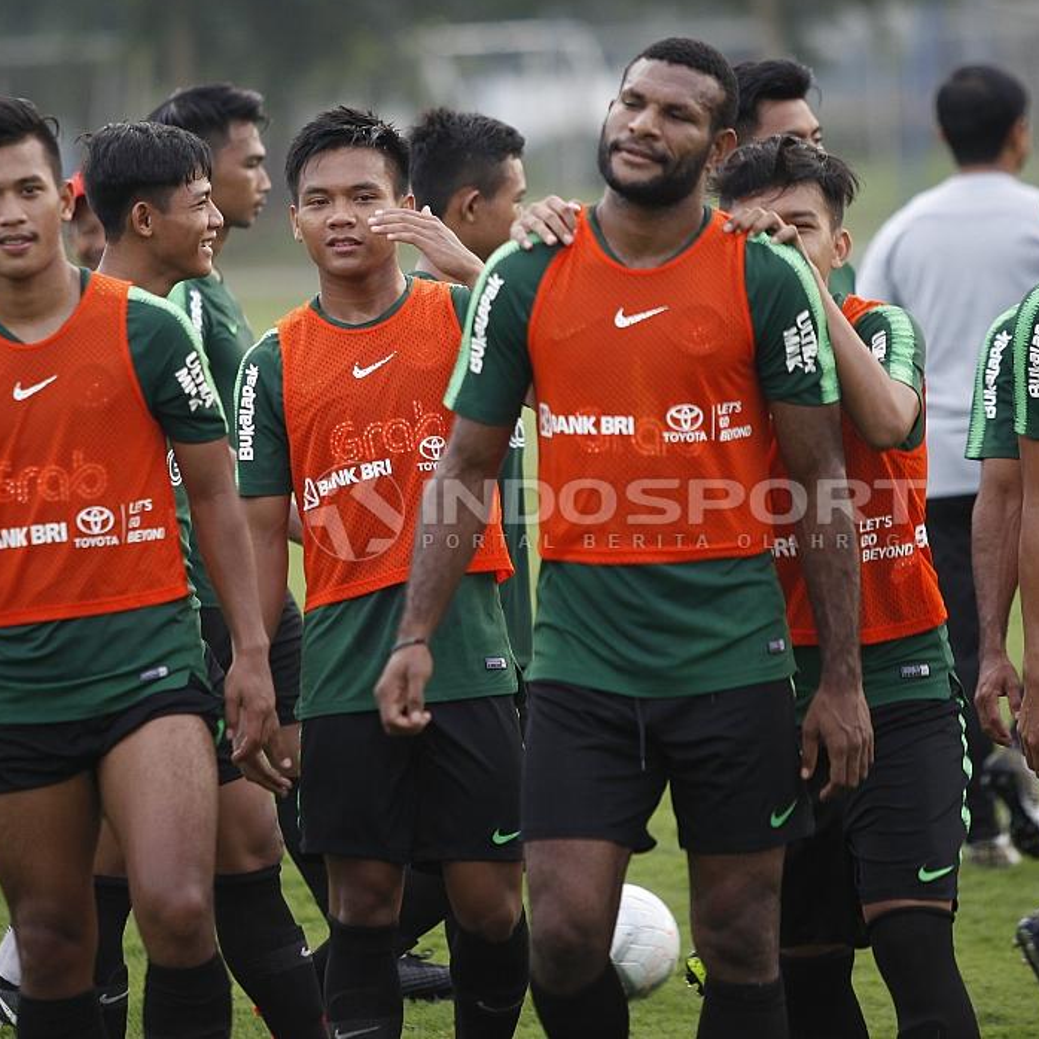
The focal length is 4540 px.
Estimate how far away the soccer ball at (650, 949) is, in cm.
1344.5
